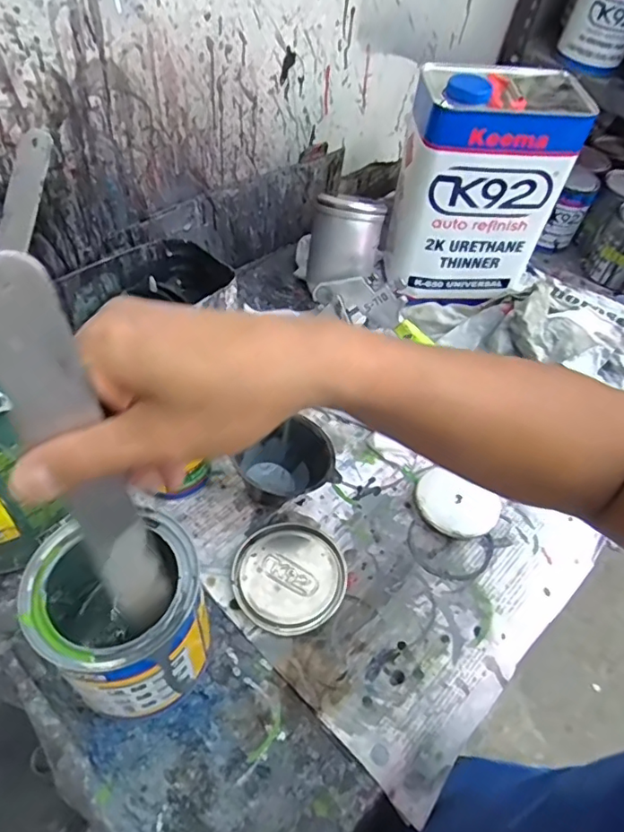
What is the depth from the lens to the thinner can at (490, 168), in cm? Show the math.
Opposite edges: (481, 67), (481, 302)
Actual size across the line of sight ≈ 27.6 cm
Size in the image = 302 - 67 = 235 px
Focal length ≈ 540 px
Depth = focal length · actual size / size in the image = 540 · 27.6 / 235 = 63.4 cm
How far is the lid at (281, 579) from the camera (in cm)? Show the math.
Opposite edges: (230, 579), (347, 579)
Actual size across the line of sight ≈ 10.1 cm
Size in the image = 347 - 230 = 117 px
Depth = focal length · actual size / size in the image = 540 · 10.1 / 117 = 46.6 cm
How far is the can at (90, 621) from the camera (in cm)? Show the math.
Opposite edges: (144, 514), (144, 717)
Actual size across the line of sight ≈ 14.2 cm
Size in the image = 717 - 514 = 203 px
Depth = focal length · actual size / size in the image = 540 · 14.2 / 203 = 37.8 cm
